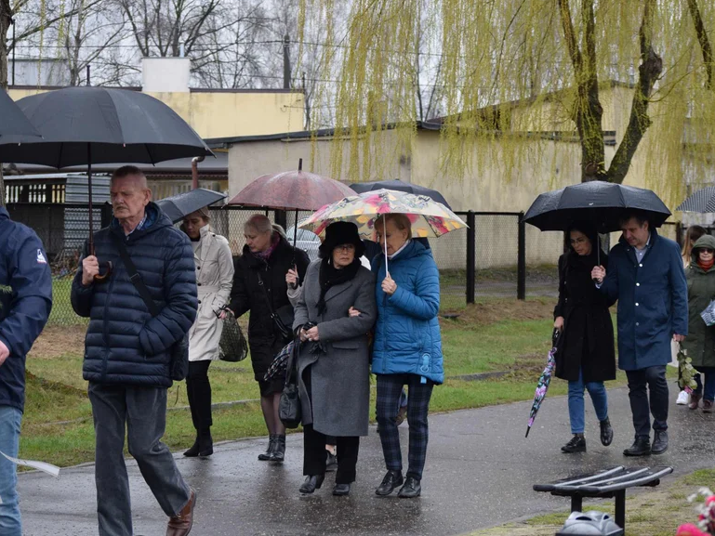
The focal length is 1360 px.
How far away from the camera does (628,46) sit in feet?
56.4

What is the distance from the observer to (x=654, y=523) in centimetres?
797

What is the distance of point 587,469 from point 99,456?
428cm

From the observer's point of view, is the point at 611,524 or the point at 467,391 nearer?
the point at 611,524

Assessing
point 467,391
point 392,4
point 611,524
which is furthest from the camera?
point 392,4

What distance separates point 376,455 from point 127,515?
388cm

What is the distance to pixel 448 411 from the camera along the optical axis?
43.9 ft

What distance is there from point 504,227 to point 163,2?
1587 inches

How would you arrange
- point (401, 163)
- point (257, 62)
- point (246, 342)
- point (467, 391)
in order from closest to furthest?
point (246, 342) < point (467, 391) < point (401, 163) < point (257, 62)

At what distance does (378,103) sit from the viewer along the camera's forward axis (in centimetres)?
1906

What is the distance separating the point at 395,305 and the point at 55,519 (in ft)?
8.25

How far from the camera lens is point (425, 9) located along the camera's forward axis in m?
17.8

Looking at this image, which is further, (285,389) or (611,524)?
(285,389)

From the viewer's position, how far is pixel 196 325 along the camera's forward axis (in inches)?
411

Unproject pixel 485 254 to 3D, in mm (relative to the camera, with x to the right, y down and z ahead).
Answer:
(2537, -276, 26864)

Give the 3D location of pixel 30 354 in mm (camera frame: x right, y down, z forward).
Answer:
(-4131, 1092, 17173)

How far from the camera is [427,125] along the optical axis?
33.4 m

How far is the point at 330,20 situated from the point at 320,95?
1695mm

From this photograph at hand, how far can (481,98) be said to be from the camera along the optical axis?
58.1 ft

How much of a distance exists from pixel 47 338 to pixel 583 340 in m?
9.94

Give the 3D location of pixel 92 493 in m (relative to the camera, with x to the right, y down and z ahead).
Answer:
(-1.73, 1.48, 8.90)

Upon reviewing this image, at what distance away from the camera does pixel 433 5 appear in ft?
57.8
